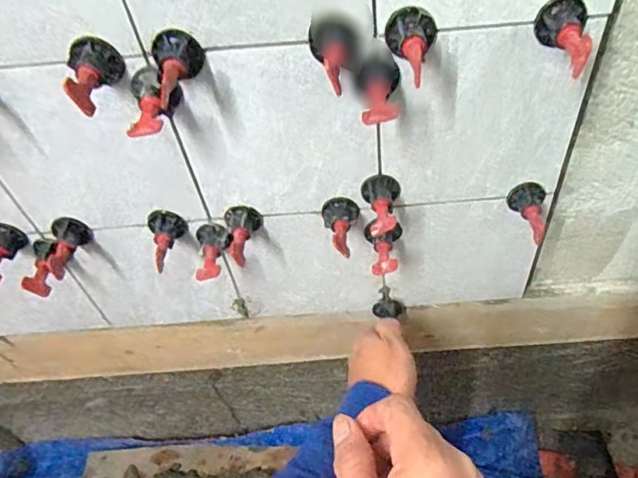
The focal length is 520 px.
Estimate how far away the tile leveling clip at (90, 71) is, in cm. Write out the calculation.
Edges: (111, 44), (69, 98)
True size ≈ 4.2 cm
Apparent size = √((111 − 69)² + (98 − 44)²) = 68 px
Depth = focal length × true size ÷ apparent size = 520 × 4.2 ÷ 68 = 32.1 cm
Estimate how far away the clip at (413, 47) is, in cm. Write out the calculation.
Edges: (411, 5), (418, 88)
True size ≈ 5.1 cm
Apparent size = √((418 − 411)² + (88 − 5)²) = 83 px
Depth = focal length × true size ÷ apparent size = 520 × 5.1 ÷ 83 = 32.0 cm
